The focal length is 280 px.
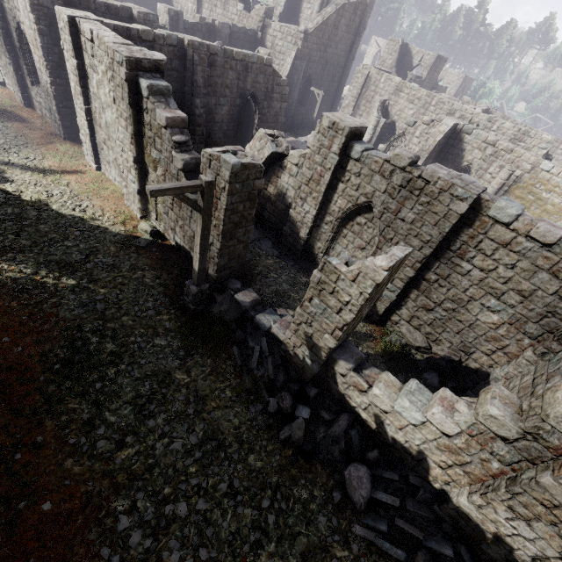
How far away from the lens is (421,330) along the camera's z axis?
11023 mm

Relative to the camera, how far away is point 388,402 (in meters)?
6.79

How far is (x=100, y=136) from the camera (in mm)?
12938

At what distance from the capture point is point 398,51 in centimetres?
3416

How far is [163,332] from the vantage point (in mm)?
8773

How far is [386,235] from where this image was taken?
10.6m

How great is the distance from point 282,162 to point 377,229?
531cm

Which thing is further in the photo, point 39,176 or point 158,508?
point 39,176

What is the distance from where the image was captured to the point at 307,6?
3188 centimetres

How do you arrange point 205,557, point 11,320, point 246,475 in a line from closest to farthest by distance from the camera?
point 205,557 < point 246,475 < point 11,320

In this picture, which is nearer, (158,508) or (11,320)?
(158,508)

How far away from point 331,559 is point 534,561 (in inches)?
163

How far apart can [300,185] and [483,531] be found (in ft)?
38.4

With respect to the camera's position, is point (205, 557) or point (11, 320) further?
point (11, 320)

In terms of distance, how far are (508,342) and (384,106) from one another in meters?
21.0

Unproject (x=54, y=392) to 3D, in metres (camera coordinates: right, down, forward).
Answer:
(-5.47, 2.68, 6.77)

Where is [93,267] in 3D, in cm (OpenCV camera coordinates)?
(-656, -48, 984)

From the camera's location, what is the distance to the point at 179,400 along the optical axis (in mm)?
7434

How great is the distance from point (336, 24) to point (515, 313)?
3161 cm

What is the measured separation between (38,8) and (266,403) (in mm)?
18866

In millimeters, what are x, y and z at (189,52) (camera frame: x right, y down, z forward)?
(-4539, -11314, 13898)

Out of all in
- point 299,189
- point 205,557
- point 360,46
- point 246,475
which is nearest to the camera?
point 205,557

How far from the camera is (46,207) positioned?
1136cm
